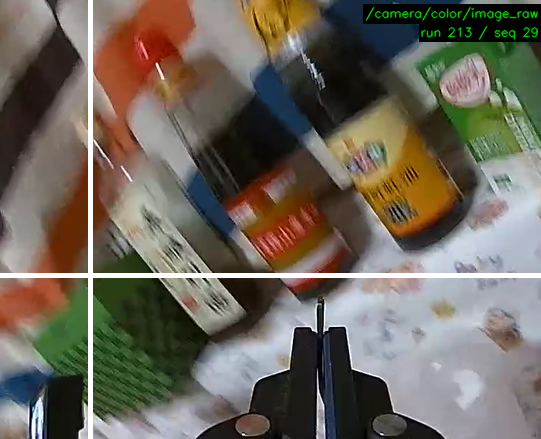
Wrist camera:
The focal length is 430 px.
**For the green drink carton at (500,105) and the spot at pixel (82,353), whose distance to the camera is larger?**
spot at pixel (82,353)

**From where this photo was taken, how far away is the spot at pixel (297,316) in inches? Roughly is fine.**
13

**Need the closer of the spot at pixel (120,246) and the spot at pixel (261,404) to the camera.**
spot at pixel (261,404)

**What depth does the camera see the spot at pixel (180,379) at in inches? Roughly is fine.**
15

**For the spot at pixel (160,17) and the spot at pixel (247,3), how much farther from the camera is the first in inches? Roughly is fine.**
3

